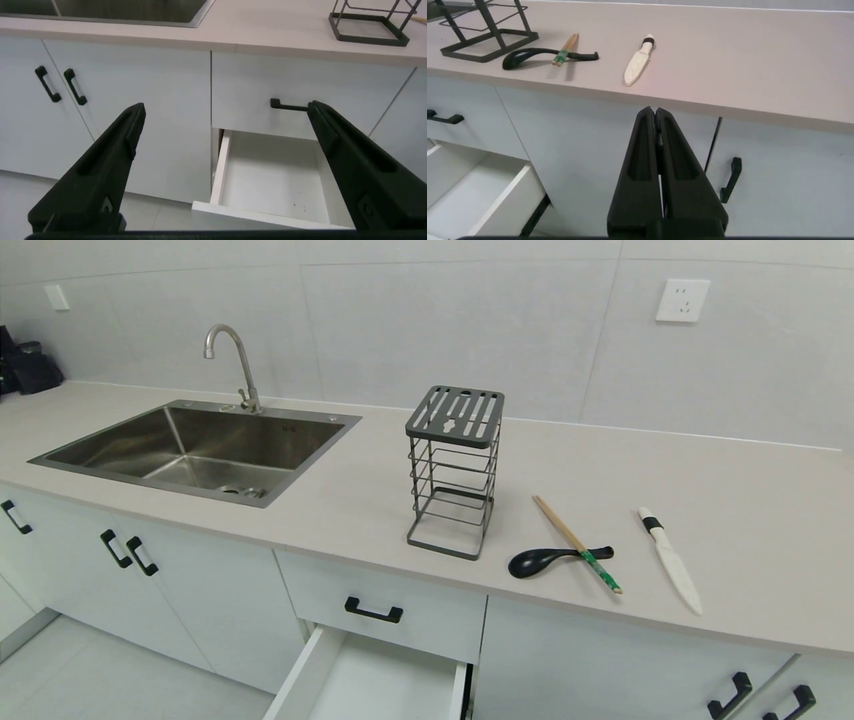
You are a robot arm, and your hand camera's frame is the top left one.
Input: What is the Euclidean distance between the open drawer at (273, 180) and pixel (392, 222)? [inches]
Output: 24.2 inches
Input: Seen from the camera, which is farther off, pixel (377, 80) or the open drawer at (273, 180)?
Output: The open drawer at (273, 180)
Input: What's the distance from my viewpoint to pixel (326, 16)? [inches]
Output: 21.3 inches
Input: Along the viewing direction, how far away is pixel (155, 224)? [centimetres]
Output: 88.0 centimetres
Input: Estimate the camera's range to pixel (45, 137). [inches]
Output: 28.7 inches
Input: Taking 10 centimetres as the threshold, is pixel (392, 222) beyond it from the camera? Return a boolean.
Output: False
